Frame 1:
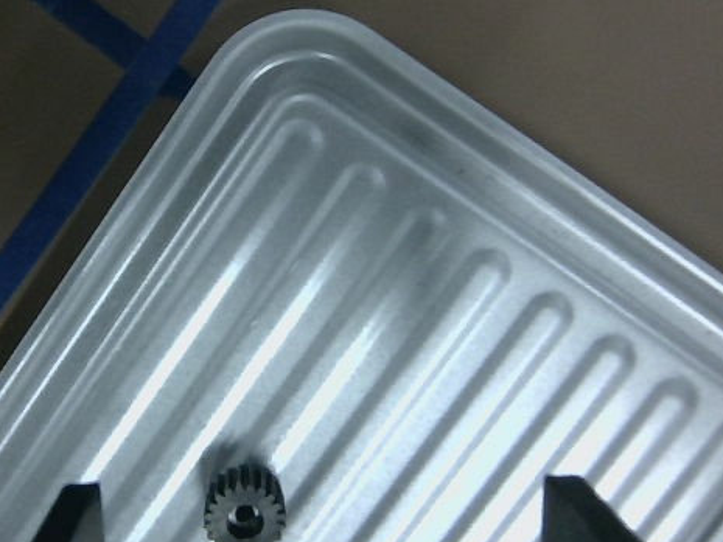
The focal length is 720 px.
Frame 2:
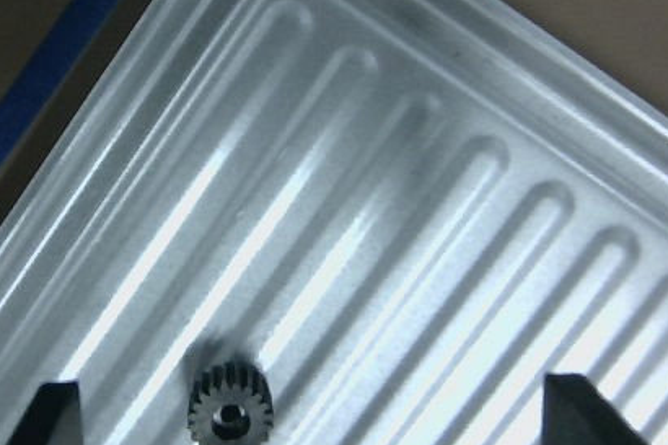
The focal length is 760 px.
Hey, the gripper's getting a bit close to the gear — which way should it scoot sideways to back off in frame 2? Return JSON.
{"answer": "right"}
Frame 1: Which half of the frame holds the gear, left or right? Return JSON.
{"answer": "left"}
